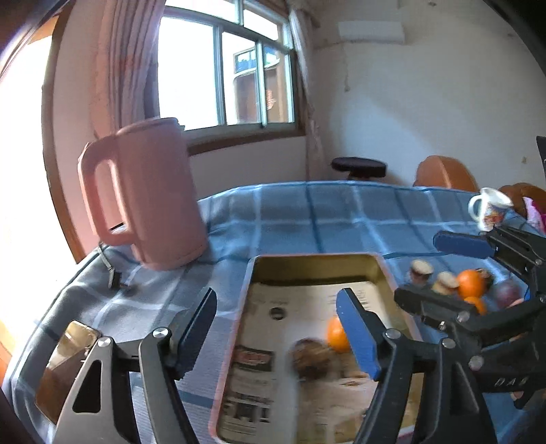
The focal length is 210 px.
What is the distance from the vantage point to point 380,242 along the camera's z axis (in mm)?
321

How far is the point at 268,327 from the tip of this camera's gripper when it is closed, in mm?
93

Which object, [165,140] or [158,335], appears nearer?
[158,335]

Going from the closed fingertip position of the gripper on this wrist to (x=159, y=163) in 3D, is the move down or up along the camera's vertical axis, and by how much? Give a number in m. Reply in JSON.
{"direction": "up", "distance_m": 0.136}

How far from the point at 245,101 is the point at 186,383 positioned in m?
1.864

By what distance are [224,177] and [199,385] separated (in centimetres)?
135.9

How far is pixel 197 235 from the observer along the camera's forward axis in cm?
33.2

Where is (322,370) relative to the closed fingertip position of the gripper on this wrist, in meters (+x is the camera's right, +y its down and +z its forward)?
(0.039, 0.075, 0.012)

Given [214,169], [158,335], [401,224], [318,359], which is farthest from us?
[214,169]

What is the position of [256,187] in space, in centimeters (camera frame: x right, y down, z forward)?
(-4.0, -10.3, 44.5)

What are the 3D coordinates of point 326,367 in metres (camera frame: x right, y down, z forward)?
(0.042, 0.108, 0.144)

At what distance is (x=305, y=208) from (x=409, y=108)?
2435 mm

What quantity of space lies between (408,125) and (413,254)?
241.9cm

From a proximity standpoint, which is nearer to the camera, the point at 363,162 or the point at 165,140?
the point at 165,140

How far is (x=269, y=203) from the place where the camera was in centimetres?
41.2

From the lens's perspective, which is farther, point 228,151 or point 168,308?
point 228,151

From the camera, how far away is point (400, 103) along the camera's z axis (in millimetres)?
1746

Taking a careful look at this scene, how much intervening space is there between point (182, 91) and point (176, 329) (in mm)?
1390

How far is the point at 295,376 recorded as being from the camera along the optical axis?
15.2 cm

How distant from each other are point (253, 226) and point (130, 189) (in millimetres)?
226

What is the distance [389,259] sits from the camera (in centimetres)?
28.4

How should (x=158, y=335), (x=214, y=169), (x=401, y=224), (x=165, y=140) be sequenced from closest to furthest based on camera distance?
(x=158, y=335)
(x=165, y=140)
(x=401, y=224)
(x=214, y=169)

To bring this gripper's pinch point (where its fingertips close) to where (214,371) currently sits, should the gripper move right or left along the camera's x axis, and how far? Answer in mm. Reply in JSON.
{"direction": "left", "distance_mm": 55}

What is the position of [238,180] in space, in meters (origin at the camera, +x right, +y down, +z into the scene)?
(-0.267, -0.404, 1.503)

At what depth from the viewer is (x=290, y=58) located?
172.3cm

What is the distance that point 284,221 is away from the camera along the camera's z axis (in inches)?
15.37

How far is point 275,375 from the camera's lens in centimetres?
15.4
